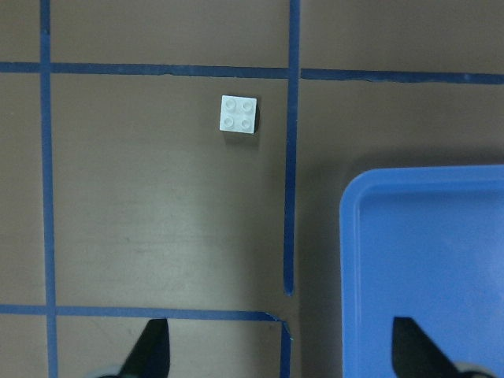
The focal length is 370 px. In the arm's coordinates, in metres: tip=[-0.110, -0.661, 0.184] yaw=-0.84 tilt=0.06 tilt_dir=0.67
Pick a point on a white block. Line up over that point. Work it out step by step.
White block: pixel (237, 109)
Spot straight below the gripper: (267, 235)
Error right in the image ≈ -0.026 m
Error up in the image ≈ 0.123 m
Image right, in the arm's axes = (cos(yaw), sin(yaw)) = (cos(-0.84), sin(-0.84)) = (0.667, -0.745)
Image up, in the arm's axes = (-sin(yaw), cos(yaw)) = (0.745, 0.667)
Move = error right × image right + error up × image up = -0.026 × (0.667, -0.745) + 0.123 × (0.745, 0.667) = (0.074, 0.101) m
Goal = tip + move = (-0.110, -0.661) + (0.074, 0.101) = (-0.036, -0.560) m
Distance to move = √(0.074² + 0.101²) = 0.125 m
Lined up already (within 0.02 m)? 0.125 ≥ 0.02, so no
